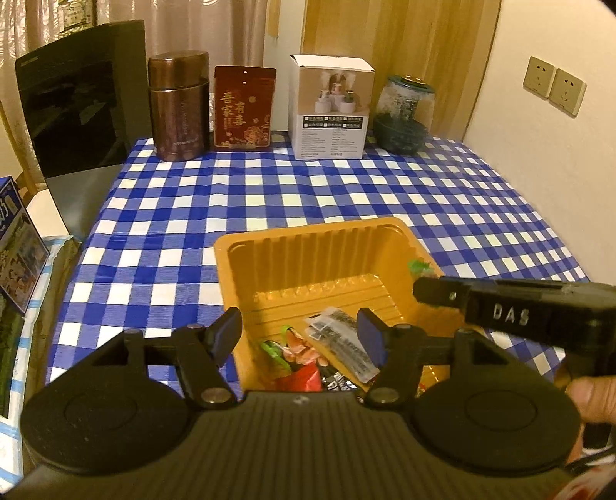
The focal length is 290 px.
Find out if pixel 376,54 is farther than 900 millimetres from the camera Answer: No.
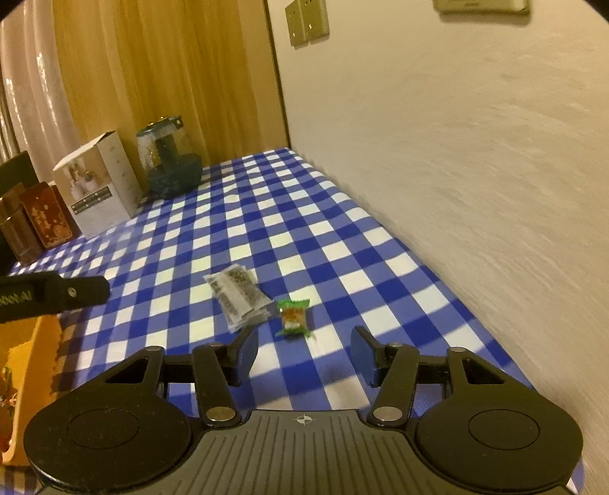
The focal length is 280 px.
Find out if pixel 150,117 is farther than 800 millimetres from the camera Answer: No.
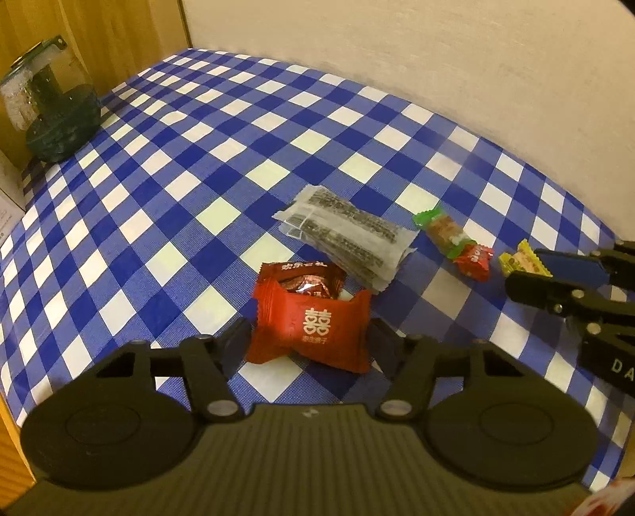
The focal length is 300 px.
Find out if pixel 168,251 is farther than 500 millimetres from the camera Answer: No.
